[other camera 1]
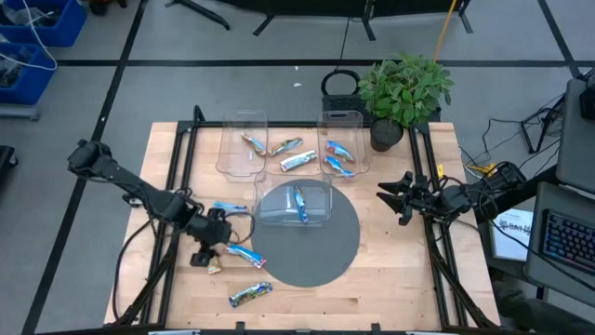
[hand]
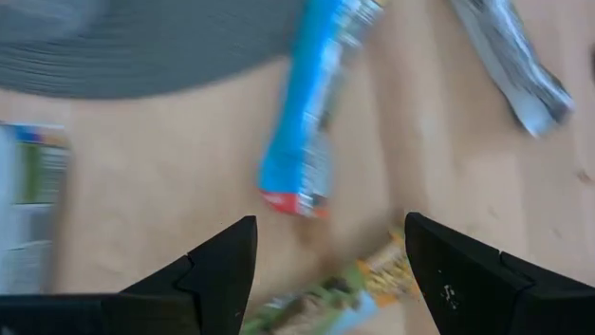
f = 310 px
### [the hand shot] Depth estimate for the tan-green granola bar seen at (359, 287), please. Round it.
Around 16 cm.

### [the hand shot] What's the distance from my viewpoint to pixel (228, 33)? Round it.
Around 17 cm.

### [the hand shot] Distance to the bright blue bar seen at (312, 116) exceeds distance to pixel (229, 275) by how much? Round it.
Around 7 cm.

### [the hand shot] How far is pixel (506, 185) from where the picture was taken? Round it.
Around 20 cm.

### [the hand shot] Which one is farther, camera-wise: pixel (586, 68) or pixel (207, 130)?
Pixel (586, 68).

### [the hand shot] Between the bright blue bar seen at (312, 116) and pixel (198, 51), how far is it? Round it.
Around 7 cm.

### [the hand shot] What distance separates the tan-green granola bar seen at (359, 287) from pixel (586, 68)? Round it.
Around 22 cm.

